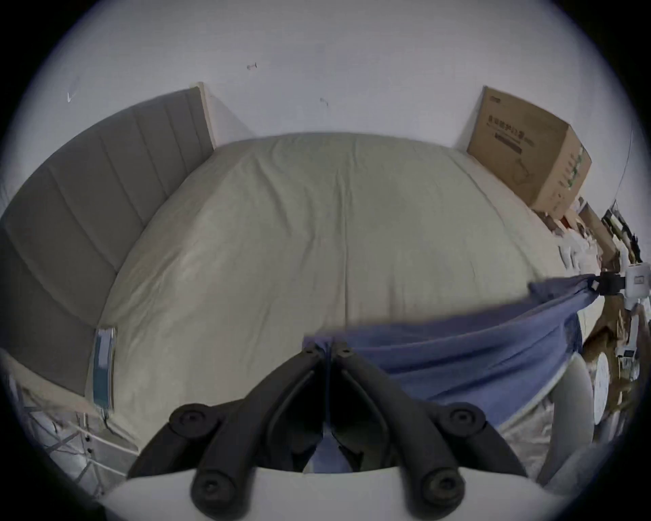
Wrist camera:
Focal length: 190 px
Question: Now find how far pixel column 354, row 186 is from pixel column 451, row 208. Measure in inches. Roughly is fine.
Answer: 10

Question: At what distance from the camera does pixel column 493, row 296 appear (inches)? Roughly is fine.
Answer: 10

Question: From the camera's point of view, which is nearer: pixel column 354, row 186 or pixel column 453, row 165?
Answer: pixel column 354, row 186

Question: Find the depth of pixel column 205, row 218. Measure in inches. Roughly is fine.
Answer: 15

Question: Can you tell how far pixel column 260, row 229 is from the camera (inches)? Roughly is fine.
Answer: 14

